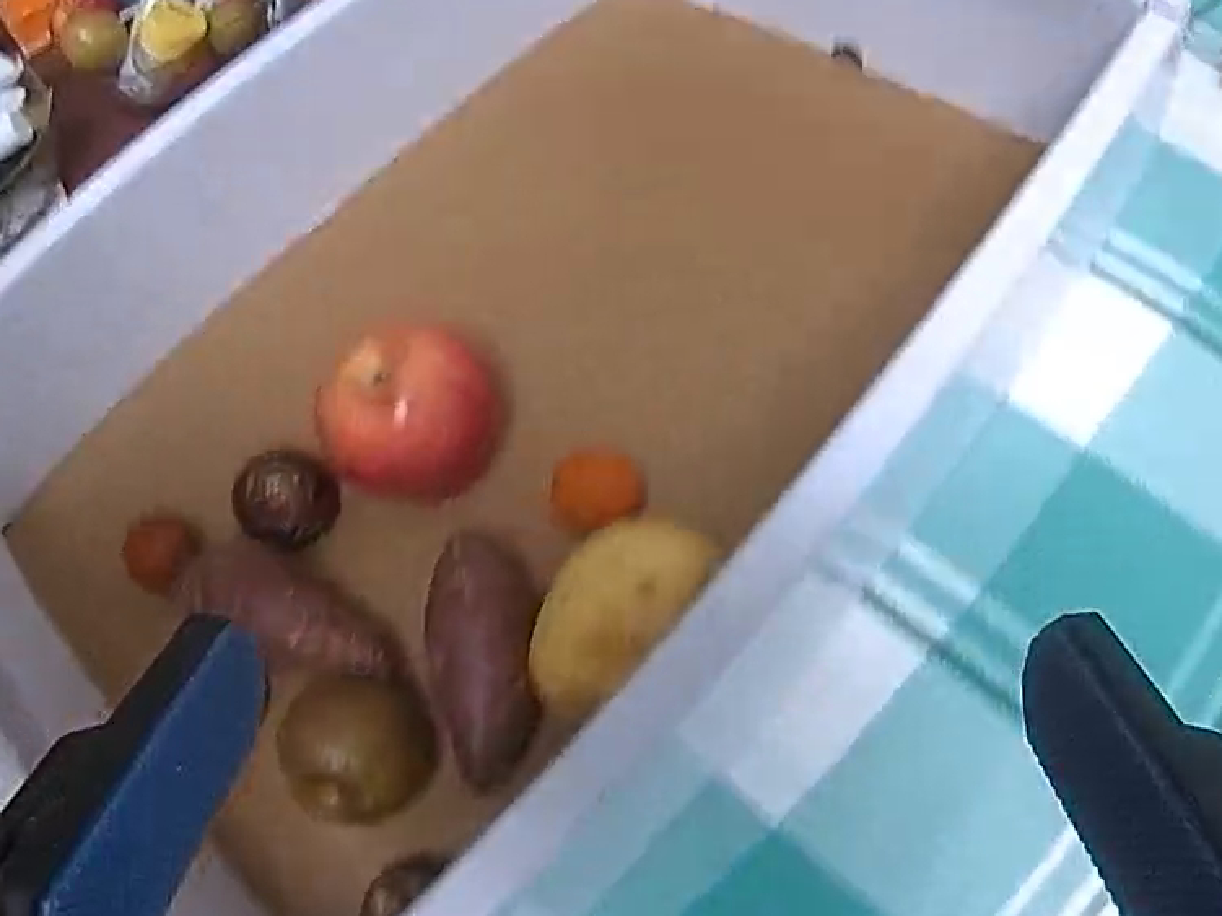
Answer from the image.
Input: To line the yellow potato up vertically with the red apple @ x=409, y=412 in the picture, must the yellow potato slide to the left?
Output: Yes
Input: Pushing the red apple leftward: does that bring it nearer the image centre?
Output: No
